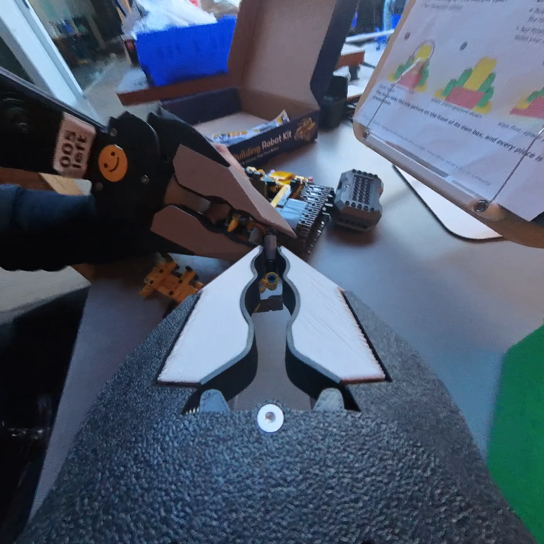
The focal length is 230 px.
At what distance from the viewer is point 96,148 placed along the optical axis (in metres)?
0.168

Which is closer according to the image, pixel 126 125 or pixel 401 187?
pixel 126 125

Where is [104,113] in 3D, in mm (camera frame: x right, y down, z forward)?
(-2337, -2214, 3193)

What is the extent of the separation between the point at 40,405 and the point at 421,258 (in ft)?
1.702

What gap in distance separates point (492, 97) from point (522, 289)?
0.650 ft

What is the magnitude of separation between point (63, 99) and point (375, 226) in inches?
203.80

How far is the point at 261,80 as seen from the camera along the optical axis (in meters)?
0.574

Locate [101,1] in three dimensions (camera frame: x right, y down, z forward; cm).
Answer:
(-324.9, -515.3, 434.4)

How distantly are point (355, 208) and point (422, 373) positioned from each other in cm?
25.7

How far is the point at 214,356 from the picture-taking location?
70 mm

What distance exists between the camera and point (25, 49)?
2960 mm

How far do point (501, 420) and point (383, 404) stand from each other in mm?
192

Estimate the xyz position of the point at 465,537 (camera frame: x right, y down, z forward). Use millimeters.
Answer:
(31, 43, 37)

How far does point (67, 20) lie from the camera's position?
13.490 ft

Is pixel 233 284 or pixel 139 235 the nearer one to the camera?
pixel 233 284

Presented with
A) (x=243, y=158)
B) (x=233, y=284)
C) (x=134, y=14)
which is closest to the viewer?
(x=233, y=284)

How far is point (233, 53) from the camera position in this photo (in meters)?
0.580

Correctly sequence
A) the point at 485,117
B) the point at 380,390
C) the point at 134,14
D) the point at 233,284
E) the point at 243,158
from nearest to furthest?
the point at 380,390 → the point at 233,284 → the point at 485,117 → the point at 243,158 → the point at 134,14

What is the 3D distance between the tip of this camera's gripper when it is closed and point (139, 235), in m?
0.105

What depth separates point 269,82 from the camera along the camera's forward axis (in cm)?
55.5

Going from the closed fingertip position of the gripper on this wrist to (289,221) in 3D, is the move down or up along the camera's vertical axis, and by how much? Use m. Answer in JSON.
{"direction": "up", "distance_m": 0.040}

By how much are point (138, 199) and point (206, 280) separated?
0.464ft

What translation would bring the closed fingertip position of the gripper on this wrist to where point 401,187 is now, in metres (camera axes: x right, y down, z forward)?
(0.212, -0.125, 0.222)

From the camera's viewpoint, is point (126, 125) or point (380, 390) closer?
point (380, 390)

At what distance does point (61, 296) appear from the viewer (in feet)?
1.331

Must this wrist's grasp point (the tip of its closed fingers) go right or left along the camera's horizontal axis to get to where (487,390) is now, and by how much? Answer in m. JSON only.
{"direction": "right", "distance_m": 0.179}

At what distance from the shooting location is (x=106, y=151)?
0.549ft
